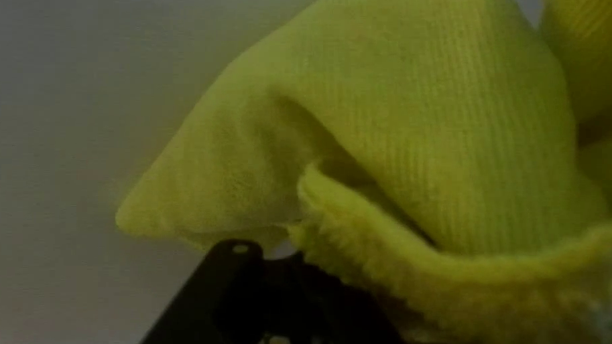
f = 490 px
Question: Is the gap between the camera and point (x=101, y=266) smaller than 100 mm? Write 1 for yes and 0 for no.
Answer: 0

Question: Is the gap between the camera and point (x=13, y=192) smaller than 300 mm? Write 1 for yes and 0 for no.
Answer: 1

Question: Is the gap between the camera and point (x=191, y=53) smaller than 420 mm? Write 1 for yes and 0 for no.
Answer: 1

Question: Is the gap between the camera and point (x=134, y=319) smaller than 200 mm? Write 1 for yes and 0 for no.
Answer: 0

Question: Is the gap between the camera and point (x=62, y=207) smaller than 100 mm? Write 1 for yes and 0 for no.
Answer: 0

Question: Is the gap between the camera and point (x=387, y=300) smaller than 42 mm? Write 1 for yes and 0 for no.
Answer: 0

